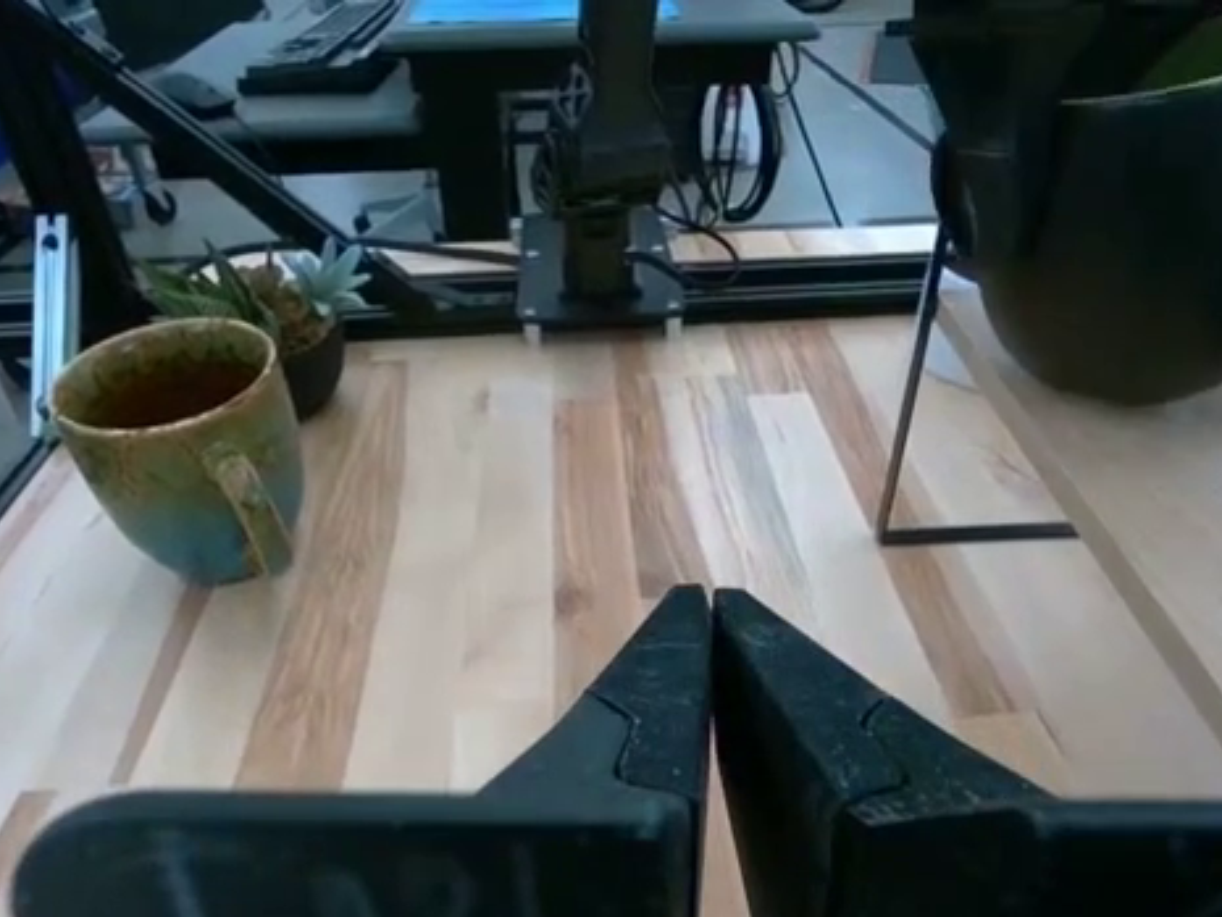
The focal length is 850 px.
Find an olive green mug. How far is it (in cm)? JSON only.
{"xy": [174, 455], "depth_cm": 38.8}
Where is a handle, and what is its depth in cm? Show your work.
Pixel: (232, 471)
Edge pixels: (222, 444), (280, 570)
Span in pixels = √((280 - 222)² + (570 - 444)²) = 139 px
Physical span ≈ 6.6 cm
Distance from the camera = focal length · physical span / span in pixels = 850 · 6.6 / 139 = 40.4 cm
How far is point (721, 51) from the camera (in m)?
1.055
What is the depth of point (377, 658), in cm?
42.6
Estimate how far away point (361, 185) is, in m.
1.131
